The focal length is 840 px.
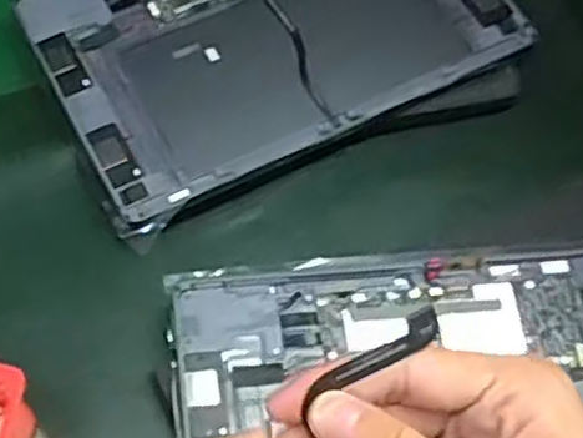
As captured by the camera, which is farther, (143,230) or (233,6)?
(233,6)

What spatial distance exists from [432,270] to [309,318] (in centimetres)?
6.6

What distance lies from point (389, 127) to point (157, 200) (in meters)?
0.136

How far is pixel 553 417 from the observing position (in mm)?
273

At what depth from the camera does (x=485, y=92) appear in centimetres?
49.6

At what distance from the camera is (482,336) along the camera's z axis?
423 millimetres

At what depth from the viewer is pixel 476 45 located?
0.503m

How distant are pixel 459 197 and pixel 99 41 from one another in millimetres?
220

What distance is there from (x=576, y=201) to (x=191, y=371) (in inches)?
8.88

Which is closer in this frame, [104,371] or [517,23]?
[104,371]

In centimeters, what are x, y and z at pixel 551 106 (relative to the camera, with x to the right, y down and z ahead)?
(14.5, -6.2, 51.3)

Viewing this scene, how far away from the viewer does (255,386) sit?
39.5cm

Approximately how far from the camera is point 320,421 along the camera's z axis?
26.8cm

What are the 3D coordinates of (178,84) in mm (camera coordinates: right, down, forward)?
(-65, -75, 473)

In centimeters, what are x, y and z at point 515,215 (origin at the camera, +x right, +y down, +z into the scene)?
(11.6, -0.1, 47.1)

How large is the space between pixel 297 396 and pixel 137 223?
178mm

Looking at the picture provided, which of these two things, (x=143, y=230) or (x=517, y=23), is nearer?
(x=143, y=230)

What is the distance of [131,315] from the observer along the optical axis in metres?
0.431

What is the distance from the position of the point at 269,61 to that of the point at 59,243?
6.14 inches

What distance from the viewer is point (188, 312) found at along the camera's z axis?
1.317ft

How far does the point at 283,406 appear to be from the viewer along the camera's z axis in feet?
0.903
